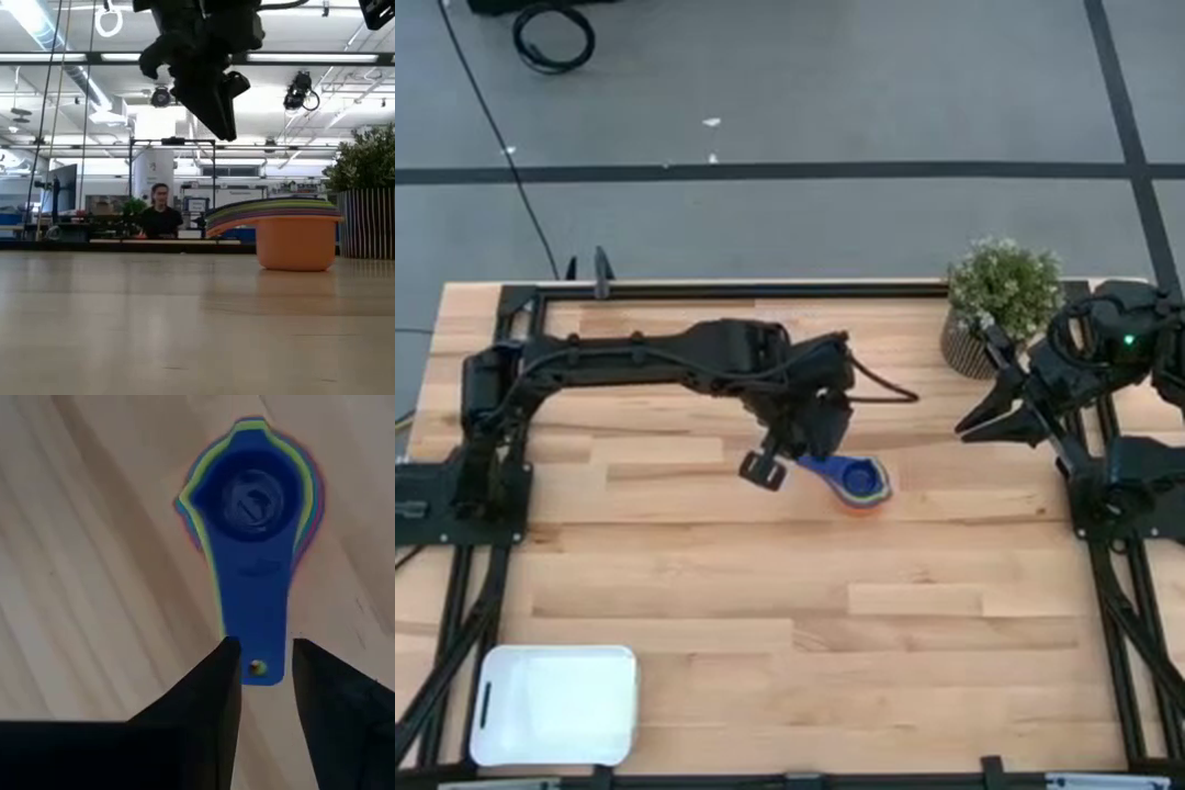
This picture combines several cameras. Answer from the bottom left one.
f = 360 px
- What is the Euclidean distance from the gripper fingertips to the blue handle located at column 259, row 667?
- 81 millimeters
